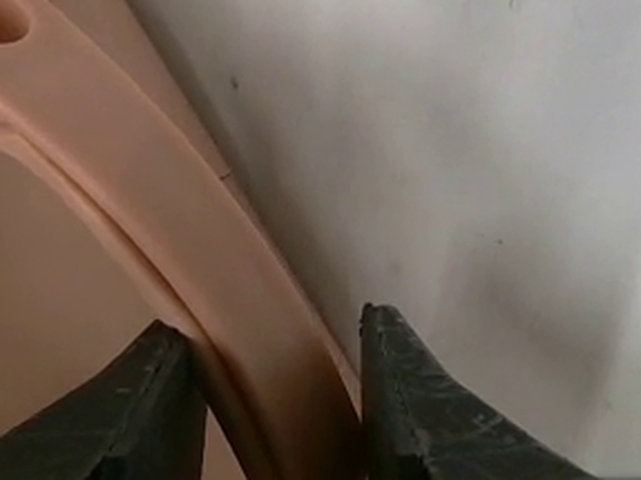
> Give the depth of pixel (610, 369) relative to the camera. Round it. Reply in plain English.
The depth is 18 centimeters.
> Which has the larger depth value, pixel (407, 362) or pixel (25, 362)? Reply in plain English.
Pixel (25, 362) is more distant.
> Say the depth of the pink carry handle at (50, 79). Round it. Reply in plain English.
I'd estimate 13 centimeters.
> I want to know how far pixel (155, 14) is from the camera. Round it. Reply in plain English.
Maybe 21 centimeters.
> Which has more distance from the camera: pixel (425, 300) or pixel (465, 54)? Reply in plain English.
The more distant is pixel (425, 300).
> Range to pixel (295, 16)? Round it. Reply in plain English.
Depth: 19 centimeters.
